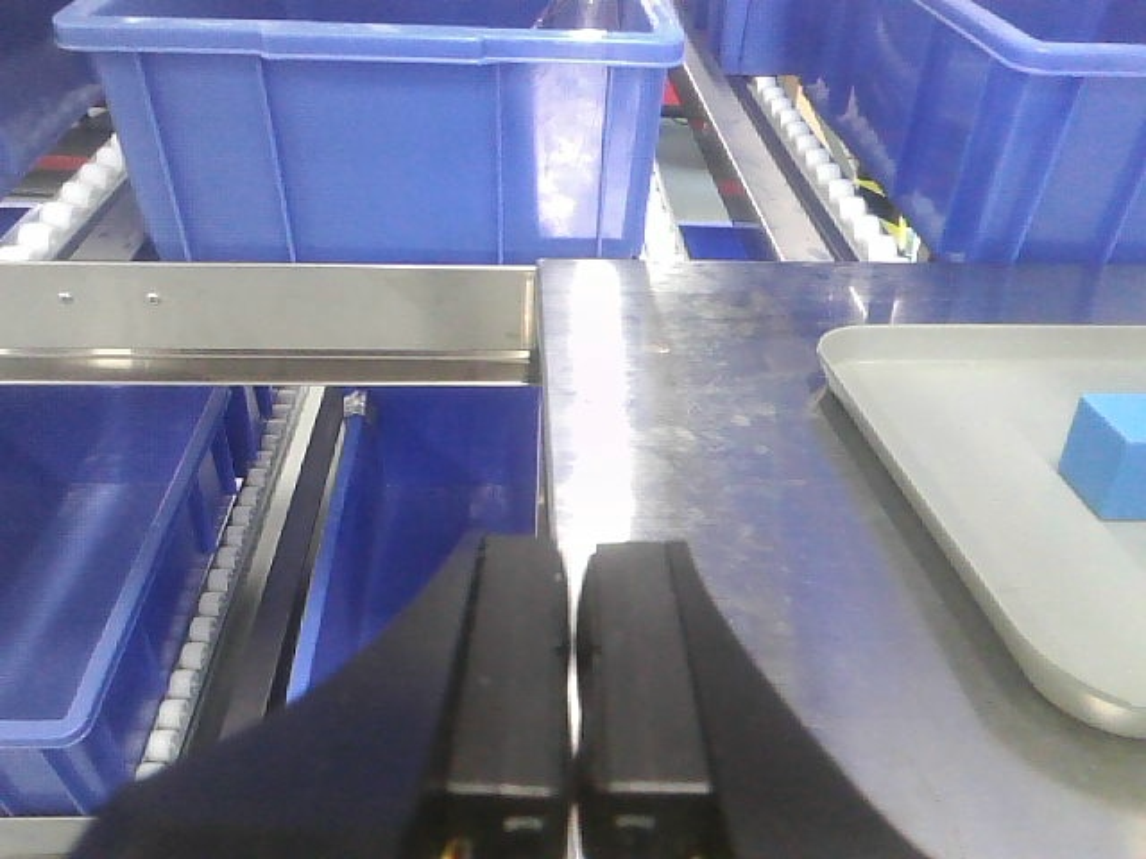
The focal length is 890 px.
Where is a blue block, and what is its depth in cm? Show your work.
Position in the image: (1103, 455)
Edges: (1102, 394), (1102, 518)
Size in the image = 518 − 394 = 124 px
True size ≈ 4.6 cm
Depth = focal length × true size ÷ size in the image = 890 × 4.6 ÷ 124 = 33.0 cm
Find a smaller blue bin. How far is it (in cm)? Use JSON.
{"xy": [439, 466], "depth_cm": 115.7}
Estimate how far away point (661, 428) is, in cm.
39.0
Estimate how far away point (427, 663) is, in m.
0.09
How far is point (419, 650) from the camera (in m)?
0.09
